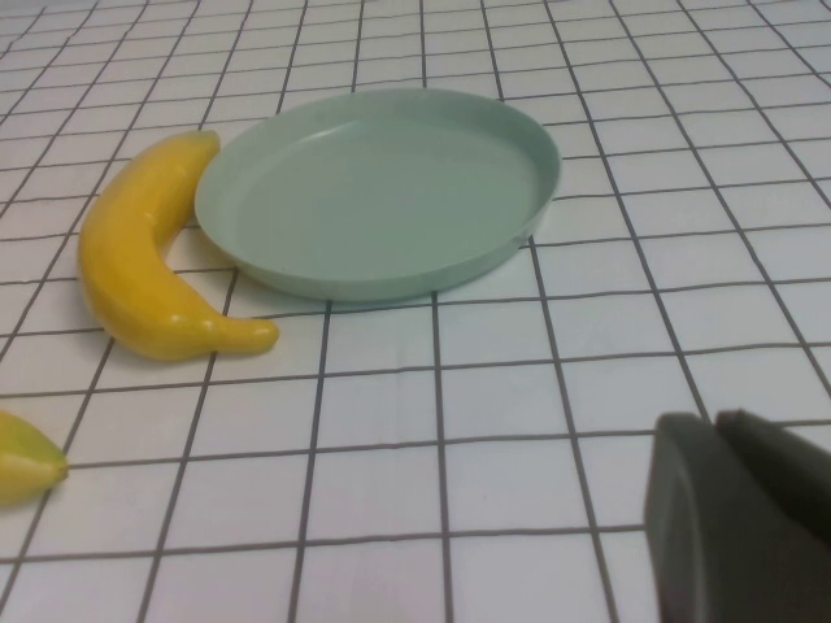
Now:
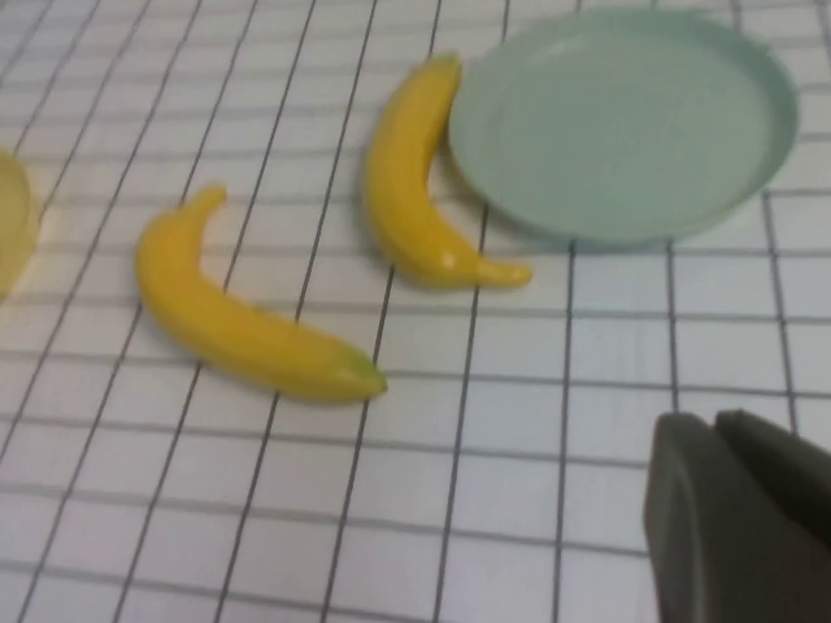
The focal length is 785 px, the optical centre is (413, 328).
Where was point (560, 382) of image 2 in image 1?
[305, 451]
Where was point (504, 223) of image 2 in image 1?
[254, 287]
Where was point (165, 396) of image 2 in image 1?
out of view
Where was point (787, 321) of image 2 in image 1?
[562, 361]
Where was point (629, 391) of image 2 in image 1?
[387, 452]
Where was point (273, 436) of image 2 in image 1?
out of view
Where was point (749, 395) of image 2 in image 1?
[528, 441]
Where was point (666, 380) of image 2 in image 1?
[432, 437]
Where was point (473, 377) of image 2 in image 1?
[194, 457]
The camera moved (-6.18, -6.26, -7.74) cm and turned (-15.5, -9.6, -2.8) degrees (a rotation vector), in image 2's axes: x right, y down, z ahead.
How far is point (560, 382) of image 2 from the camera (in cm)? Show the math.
Same point in image 1: (305, 451)
Lens distortion: small
Without the rotation = (305, 451) rotated by (15.5, 9.6, 2.8) degrees = (438, 235)
Parallax in y = 235 − 382 = -147 px
Pixels from centre = 235 − 328 = -93 px
Depth = (focal length × move down − pixels from centre × move ahead) / parallax = (785 × (-6.26) − (-93) × (-7.74)) / (-147) = (-4914.1 − 719.82) / (-147) = -5633.92 / (-147) = 38.3 cm
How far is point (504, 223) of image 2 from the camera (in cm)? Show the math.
Same point in image 1: (254, 287)
Lens distortion: small
Without the rotation = (254, 287) rotated by (15.5, 9.6, 2.8) degrees = (391, 63)
Parallax in y = 63 − 223 = -160 px
Pixels from centre = 63 − 328 = -265 px
Depth = (focal length × move down − pixels from centre × move ahead) / parallax = (785 × (-6.26) − (-265) × (-7.74)) / (-160) = (-4914.1 − 2051.1) / (-160) = -6965.2 / (-160) = 43.5 cm
